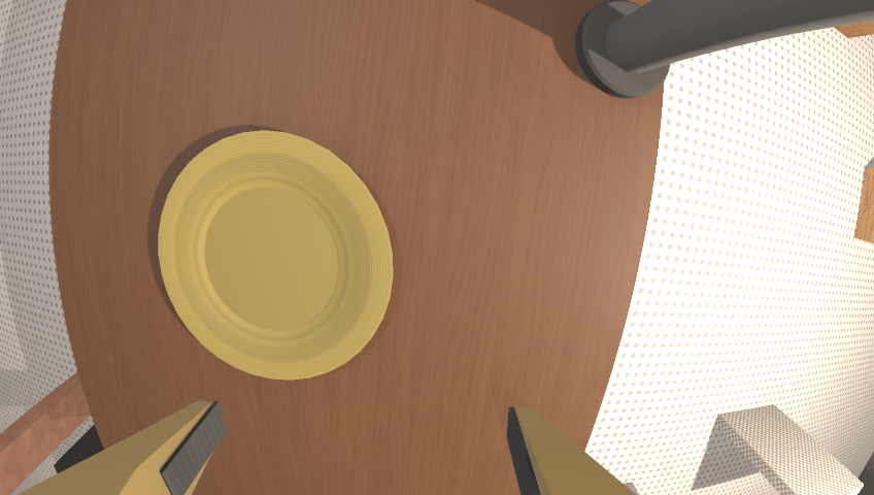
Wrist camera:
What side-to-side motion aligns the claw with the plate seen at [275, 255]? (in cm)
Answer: It comes to 12.0 centimetres left.
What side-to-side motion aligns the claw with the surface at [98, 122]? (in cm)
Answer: It comes to 32.9 centimetres left.
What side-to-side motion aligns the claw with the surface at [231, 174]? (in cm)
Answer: It comes to 15.4 centimetres left.
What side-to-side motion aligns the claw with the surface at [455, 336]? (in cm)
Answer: It comes to 4.0 centimetres right.
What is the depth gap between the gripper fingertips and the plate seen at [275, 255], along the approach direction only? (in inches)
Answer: The plate seen at [275, 255]: 9.8 inches.
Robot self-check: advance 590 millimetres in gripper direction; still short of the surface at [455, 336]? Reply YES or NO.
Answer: NO.
